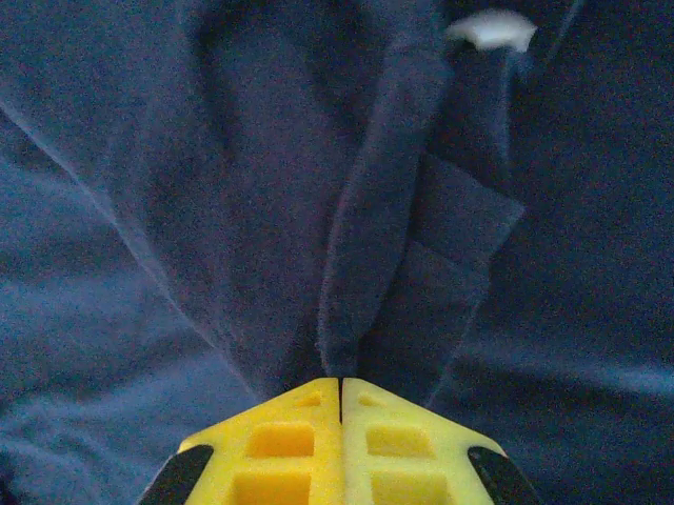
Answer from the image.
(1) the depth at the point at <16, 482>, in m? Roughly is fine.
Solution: roughly 0.33 metres
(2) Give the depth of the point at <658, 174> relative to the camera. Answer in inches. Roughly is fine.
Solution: roughly 6 inches
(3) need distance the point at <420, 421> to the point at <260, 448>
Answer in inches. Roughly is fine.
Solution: roughly 1 inch
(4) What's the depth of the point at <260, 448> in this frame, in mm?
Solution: roughly 72 millimetres
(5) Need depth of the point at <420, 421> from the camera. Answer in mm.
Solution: roughly 72 millimetres
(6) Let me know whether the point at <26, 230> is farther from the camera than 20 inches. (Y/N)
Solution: N
